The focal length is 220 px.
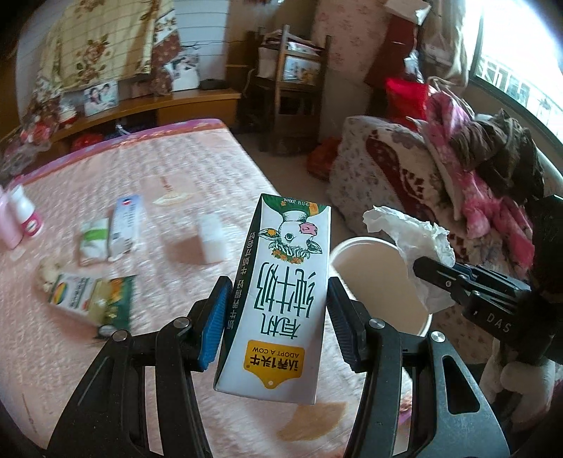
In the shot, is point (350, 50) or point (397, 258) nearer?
point (397, 258)

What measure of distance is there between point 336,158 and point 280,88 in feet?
2.031

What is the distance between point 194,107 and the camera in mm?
1124

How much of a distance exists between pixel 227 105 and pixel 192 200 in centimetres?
117.5

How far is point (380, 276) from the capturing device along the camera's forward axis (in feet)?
1.634

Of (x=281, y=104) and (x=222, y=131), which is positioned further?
(x=281, y=104)

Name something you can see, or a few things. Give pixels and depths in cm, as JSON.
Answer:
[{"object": "blue-and-white box", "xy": [125, 226], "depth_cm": 25.7}, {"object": "white block", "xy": [213, 240], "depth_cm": 24.0}, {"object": "milk carton", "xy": [282, 292], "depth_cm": 10.0}, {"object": "green-and-white packet", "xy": [93, 240], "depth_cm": 22.6}, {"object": "green wrapper", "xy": [114, 303], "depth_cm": 17.9}, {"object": "tissue", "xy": [415, 236], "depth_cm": 14.3}]

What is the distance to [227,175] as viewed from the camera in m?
0.407

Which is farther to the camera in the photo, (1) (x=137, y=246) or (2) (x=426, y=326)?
(2) (x=426, y=326)

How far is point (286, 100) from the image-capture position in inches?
49.45

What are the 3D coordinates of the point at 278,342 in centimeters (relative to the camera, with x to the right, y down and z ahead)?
(0.0, 5.0, 8.8)

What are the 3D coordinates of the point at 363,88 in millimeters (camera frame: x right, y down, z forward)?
(622, -1040, 1249)

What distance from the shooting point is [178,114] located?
110.5cm

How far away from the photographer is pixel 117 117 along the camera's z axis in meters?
0.901

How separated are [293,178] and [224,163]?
0.857 metres

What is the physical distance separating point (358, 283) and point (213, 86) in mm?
1529

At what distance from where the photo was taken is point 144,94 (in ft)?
3.505

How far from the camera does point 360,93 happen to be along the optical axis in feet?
4.203
